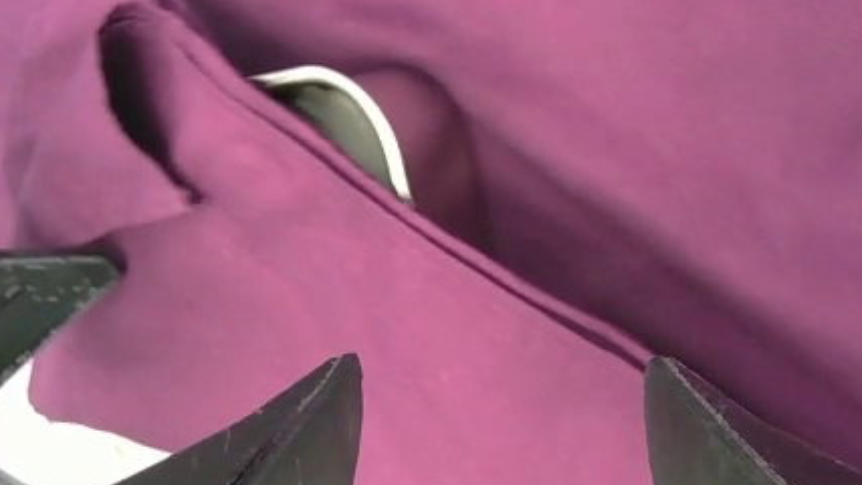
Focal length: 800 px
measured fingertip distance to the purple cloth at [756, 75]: 4.5 inches
